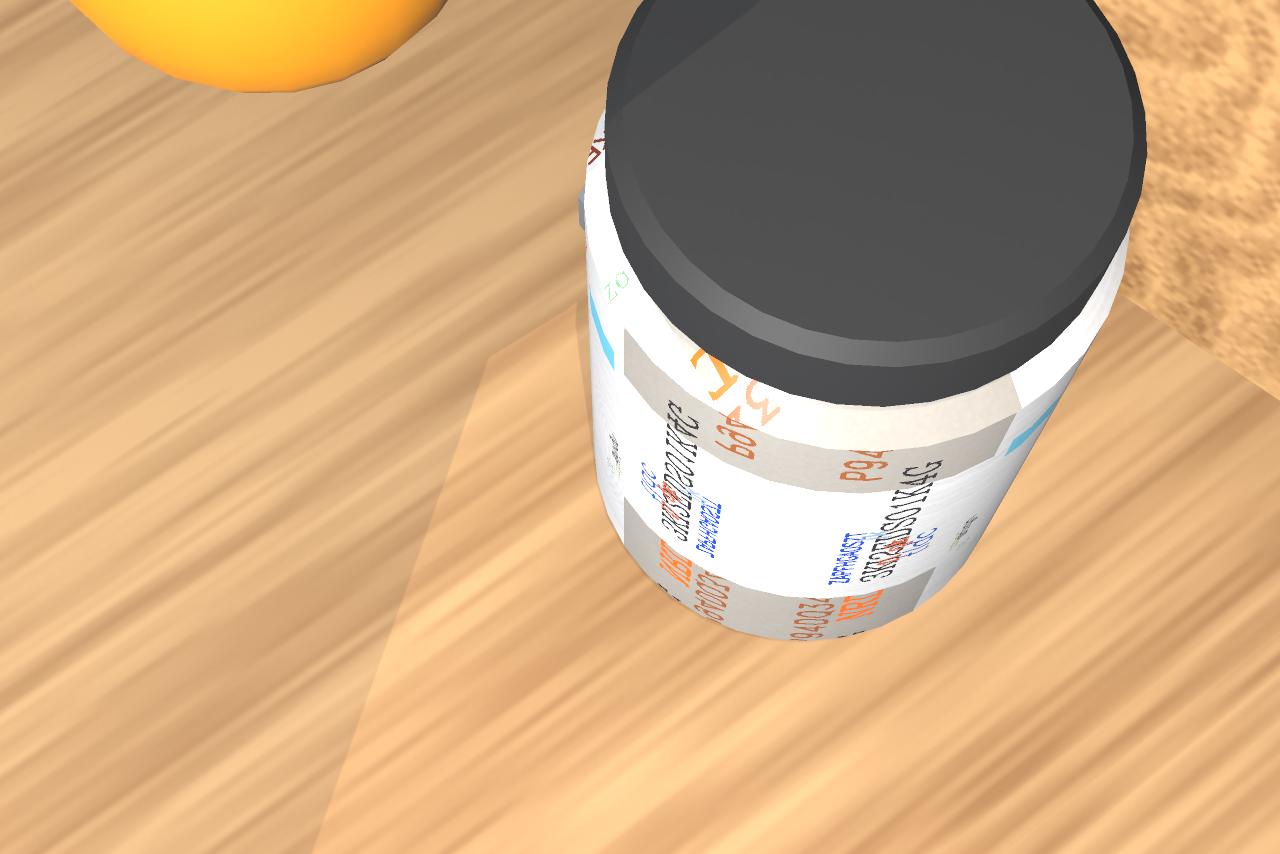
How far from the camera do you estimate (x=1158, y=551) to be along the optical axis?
299 mm

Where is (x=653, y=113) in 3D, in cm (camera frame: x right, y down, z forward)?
(0.1, -3.4, 20.4)

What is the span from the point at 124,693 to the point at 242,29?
0.342ft

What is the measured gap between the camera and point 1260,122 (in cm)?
25.8

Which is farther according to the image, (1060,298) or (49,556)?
(49,556)

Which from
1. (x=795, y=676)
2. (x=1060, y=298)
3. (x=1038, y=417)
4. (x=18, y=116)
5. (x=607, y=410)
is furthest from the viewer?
(x=18, y=116)

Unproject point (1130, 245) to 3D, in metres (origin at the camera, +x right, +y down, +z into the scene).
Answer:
(0.080, -0.030, 0.303)

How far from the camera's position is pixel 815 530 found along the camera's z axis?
23.8 centimetres

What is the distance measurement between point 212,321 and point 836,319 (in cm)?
15.0

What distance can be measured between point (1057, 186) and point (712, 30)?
0.042 m

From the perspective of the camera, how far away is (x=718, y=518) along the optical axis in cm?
24.4

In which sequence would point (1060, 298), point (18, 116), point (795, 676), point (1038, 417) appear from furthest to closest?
point (18, 116), point (795, 676), point (1038, 417), point (1060, 298)

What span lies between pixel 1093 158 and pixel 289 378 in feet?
0.503

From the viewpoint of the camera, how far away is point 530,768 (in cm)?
28.5

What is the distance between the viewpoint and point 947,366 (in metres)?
0.196

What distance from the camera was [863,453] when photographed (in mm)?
211

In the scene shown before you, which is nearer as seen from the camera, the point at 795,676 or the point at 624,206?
the point at 624,206

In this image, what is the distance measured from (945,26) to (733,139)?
1.11 inches

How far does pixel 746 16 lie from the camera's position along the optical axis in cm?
20.8

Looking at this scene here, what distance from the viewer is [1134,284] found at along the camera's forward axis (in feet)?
1.020

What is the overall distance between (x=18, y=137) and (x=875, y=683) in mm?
175

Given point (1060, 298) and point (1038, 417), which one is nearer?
point (1060, 298)

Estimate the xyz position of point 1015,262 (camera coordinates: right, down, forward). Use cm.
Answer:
(4.0, -1.7, 19.7)
